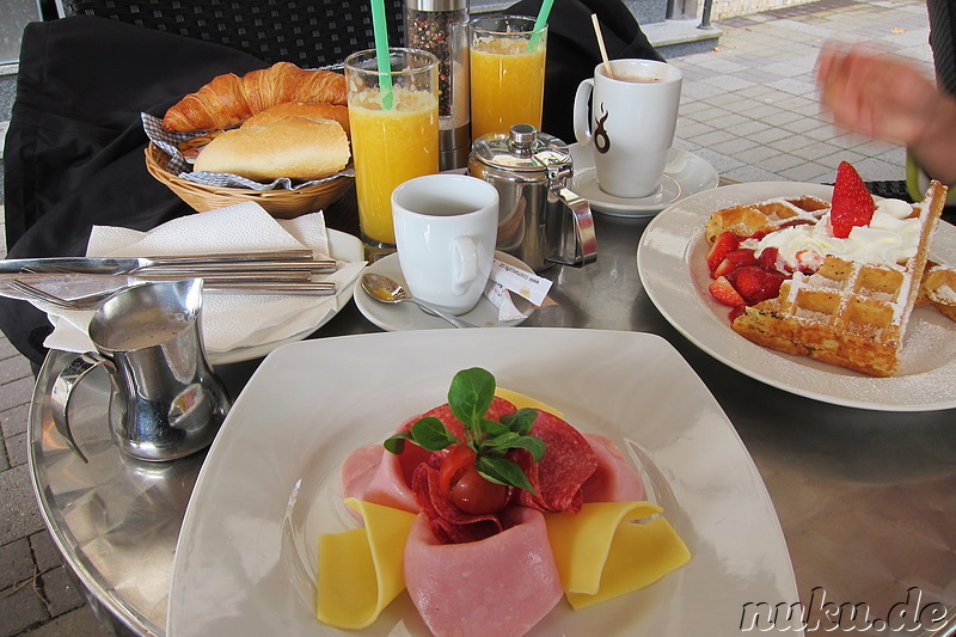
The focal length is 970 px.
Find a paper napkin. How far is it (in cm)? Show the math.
Pixel: (220, 306)
Edges: (31, 301), (363, 265)
Apparent size = sqrt((363 - 31)^2 + (301 - 265)^2) = 334 px
Actual size: about 23.0 cm
Depth = focal length * actual size / apparent size = 970 * 23.0 / 334 = 66.8 cm
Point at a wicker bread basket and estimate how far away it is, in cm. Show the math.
Pixel: (241, 195)
Edges: (146, 169), (337, 200)
Apparent size = sqrt((337 - 146)^2 + (200 - 169)^2) = 193 px
Actual size: about 14.3 cm
Depth = focal length * actual size / apparent size = 970 * 14.3 / 193 = 71.9 cm
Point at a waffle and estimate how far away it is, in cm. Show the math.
Pixel: (847, 306)
Edges: (761, 344), (943, 203)
Apparent size = sqrt((943 - 761)^2 + (344 - 203)^2) = 230 px
Actual size: about 14.5 cm
Depth = focal length * actual size / apparent size = 970 * 14.5 / 230 = 61.2 cm
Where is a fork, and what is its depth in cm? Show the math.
Pixel: (213, 286)
Edges: (10, 286), (335, 286)
Apparent size = 335 - 10 = 325 px
Actual size: about 20.9 cm
Depth = focal length * actual size / apparent size = 970 * 20.9 / 325 = 62.4 cm
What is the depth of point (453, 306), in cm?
62.1
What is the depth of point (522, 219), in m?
0.658
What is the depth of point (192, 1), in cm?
106.9
